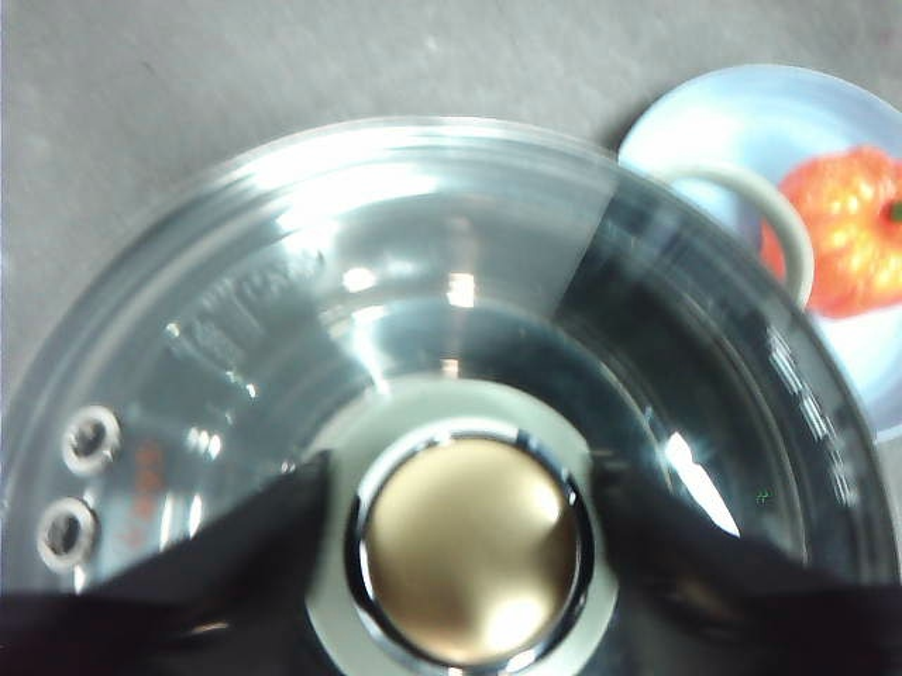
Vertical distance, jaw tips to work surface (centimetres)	18.5
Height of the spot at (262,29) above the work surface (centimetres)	0.0
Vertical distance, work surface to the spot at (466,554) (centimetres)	19.9
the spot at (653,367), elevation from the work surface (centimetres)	10.7
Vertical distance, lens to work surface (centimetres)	32.0
